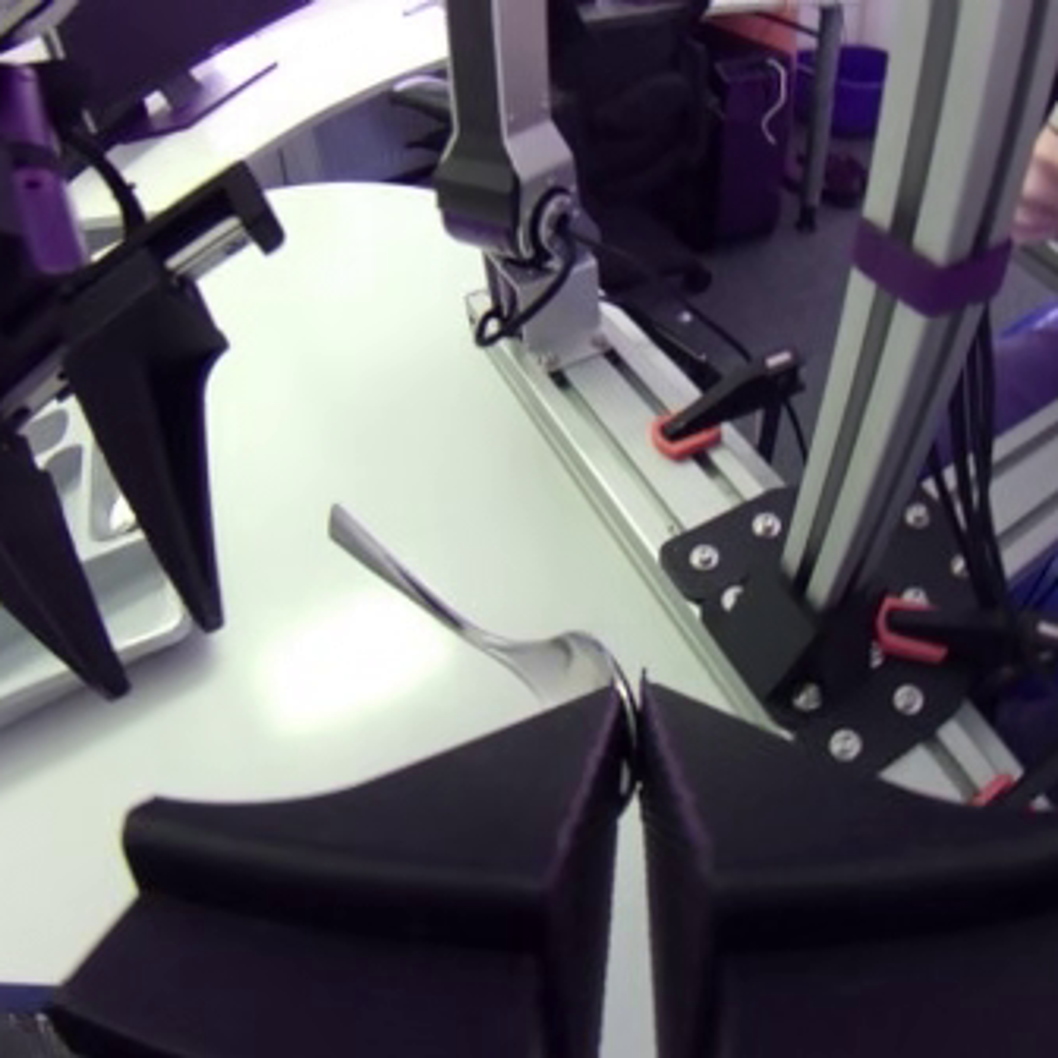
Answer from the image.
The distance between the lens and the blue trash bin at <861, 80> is 2327 mm.
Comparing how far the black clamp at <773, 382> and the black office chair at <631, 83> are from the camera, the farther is the black office chair.
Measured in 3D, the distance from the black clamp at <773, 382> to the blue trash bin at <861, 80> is 2633 mm.
